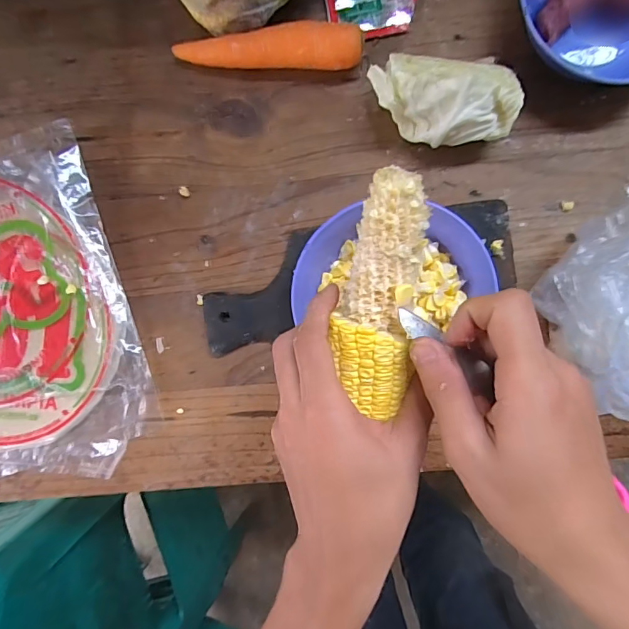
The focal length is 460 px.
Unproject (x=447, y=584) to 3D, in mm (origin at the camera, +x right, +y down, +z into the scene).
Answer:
(178, 362, 611)

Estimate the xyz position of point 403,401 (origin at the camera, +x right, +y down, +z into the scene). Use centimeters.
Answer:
(5.1, 5.0, 26.0)

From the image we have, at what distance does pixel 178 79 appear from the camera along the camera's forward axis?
0.418m

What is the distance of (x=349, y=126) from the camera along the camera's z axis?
0.397 m

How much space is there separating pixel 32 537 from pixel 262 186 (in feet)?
1.752

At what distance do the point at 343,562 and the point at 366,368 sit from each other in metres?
0.097

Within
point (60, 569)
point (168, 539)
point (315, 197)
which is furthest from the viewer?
point (168, 539)

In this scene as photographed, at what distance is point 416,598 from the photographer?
67.4 cm

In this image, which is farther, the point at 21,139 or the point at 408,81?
the point at 21,139

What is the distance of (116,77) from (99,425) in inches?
12.57

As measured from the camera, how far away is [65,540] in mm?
616

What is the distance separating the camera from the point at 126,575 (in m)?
0.743

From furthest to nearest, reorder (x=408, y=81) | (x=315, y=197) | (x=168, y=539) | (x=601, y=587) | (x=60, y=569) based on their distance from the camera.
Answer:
1. (x=168, y=539)
2. (x=60, y=569)
3. (x=315, y=197)
4. (x=408, y=81)
5. (x=601, y=587)

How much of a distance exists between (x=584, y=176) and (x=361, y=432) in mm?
322

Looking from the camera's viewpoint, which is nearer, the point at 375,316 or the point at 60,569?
the point at 375,316

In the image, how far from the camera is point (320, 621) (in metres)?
0.224

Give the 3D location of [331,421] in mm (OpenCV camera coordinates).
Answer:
(8, 54, 230)

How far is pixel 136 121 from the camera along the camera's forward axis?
419mm

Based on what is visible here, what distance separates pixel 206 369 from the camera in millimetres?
399

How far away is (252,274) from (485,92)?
228 mm

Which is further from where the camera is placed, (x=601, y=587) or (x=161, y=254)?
(x=161, y=254)

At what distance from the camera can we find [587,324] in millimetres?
282

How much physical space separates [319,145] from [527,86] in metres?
0.188
